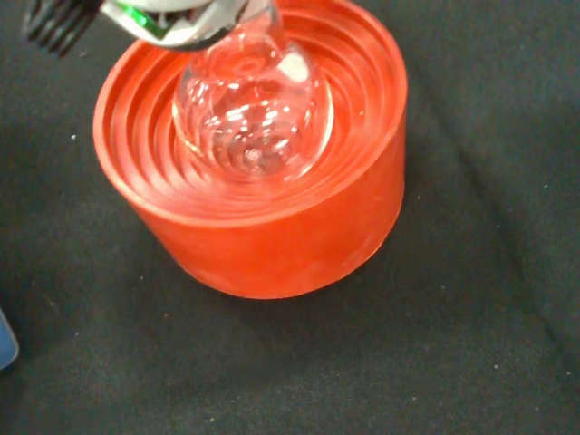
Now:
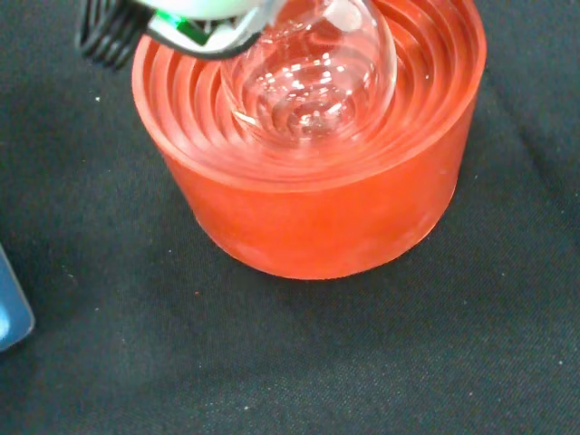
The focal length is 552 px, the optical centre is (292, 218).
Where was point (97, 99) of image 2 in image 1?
[73, 137]
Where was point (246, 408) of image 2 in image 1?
[212, 420]
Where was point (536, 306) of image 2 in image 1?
[473, 315]
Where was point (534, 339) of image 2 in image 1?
[470, 345]
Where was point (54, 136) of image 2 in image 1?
[35, 174]
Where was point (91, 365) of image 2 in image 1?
[72, 386]
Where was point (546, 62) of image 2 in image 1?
[485, 85]
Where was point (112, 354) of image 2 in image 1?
[91, 376]
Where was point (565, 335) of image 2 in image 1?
[499, 341]
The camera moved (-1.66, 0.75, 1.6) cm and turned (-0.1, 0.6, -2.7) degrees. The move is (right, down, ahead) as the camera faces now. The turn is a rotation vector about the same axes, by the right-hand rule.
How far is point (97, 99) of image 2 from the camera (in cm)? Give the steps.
Same point in image 1: (73, 137)
Lens distortion: small
With the camera's turn undone = (73, 137) rotated by (0.1, -0.6, 2.7) degrees = (70, 125)
Shift in x = 70 − 97 = -27 px
Pixels from centre = 70 − 292 = -222 px
Depth = (focal length × move right − pixels from centre × move ahead) ÷ shift = (552 × (-1.66) − (-222) × 1.6) ÷ (-27) = (-916.32 − (-355.2)) ÷ (-27) = -561.12 ÷ (-27) = 20.8 cm
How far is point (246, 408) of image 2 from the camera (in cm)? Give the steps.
Same point in image 1: (212, 420)
Lens distortion: small
With the camera's turn undone = (212, 420) rotated by (0.1, -0.6, 2.7) degrees = (197, 415)
Shift in x = 197 − 246 = -49 px
Pixels from centre = 197 − 292 = -95 px
Depth = (focal length × move right − pixels from centre × move ahead) ÷ shift = (552 × (-1.66) − (-95) × 1.6) ÷ (-49) = (-916.32 − (-152)) ÷ (-49) = -764.32 ÷ (-49) = 15.6 cm
